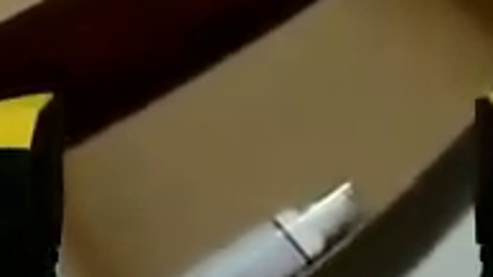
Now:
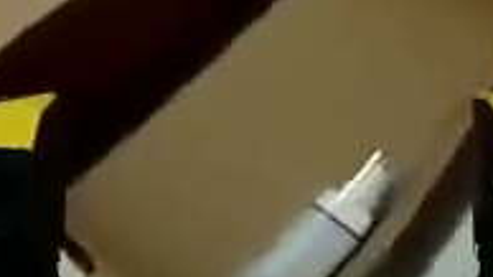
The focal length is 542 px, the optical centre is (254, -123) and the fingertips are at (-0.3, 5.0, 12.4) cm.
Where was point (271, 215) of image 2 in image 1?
[232, 222]
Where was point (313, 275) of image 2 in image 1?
out of view
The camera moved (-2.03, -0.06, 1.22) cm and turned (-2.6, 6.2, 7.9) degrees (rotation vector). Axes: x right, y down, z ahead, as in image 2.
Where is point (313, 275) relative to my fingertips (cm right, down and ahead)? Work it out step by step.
Match in image 1: out of view, so can't triangulate
Depth by eye ≈ 17.8 cm
Right of the camera ≈ 2.4 cm
Down from the camera ≈ 16.5 cm
Offset = (right, down, depth) − fingertips = (2.4, 16.5, 17.8) − (-0.3, 5.0, 12.4) = (2.7, 11.5, 5.4) cm
If I closed now, would that point be between the fingertips? no
